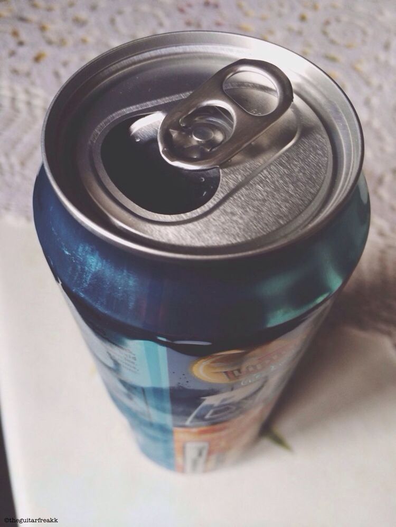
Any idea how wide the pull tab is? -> 1.3 cm
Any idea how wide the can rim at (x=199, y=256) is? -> 4.7 cm
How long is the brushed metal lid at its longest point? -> 5.5 cm
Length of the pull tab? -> 2.5 cm
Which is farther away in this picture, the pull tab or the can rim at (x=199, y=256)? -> the pull tab
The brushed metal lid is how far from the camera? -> 14.1 cm
